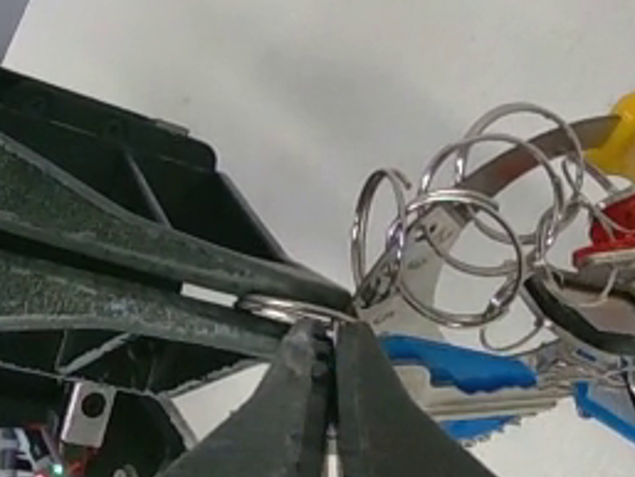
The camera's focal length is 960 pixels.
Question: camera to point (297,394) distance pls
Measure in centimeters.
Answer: 10.9 cm

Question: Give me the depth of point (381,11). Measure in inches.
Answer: 17.2 in

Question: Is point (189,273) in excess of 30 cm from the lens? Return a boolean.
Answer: False

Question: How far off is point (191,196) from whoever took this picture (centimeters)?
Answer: 22.2 cm

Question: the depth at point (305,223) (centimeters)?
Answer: 45.0 cm

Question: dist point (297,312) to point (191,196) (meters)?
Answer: 0.070 m

